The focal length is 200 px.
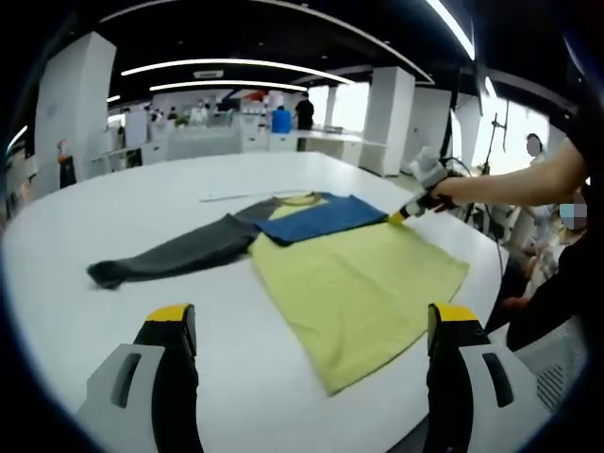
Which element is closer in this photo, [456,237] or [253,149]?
[456,237]

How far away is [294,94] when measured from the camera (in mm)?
5862

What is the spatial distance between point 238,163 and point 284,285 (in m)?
0.706

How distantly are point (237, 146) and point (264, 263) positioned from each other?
0.973m

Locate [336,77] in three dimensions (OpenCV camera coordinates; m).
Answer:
(0.774, -4.274, 4.824)

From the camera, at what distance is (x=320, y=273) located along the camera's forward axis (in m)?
0.287

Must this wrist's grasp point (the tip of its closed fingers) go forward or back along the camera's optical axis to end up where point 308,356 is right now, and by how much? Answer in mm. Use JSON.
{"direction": "forward", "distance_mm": 48}

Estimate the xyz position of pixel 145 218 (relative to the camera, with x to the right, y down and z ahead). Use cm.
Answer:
(-38.1, -0.7, 34.7)

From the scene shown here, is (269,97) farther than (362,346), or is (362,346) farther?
(269,97)

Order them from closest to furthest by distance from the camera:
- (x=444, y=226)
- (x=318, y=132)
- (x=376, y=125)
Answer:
(x=444, y=226)
(x=318, y=132)
(x=376, y=125)

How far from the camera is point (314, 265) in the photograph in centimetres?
30.2

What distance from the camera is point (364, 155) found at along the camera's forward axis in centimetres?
423.3

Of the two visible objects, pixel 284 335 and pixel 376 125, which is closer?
pixel 284 335

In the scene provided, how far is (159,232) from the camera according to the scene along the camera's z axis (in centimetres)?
31.5

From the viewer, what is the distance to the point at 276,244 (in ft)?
1.087

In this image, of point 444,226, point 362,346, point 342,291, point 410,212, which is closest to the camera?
point 362,346

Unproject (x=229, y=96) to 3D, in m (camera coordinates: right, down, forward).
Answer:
(-2.549, -3.938, 5.070)

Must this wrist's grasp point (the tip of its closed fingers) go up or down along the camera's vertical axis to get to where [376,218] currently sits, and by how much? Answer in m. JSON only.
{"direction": "up", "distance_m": 0.057}

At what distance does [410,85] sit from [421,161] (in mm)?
4841

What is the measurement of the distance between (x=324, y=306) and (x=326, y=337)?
0.150 feet

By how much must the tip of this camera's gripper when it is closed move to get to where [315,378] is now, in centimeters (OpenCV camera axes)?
(0.8, 10.2, 2.5)

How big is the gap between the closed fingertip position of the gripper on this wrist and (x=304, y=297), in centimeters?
12.8

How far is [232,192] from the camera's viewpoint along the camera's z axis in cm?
51.9

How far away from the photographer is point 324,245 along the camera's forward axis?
1.156 ft

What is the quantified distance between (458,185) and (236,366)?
1.490 feet

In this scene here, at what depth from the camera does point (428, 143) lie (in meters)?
3.983

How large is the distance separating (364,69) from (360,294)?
5564 millimetres
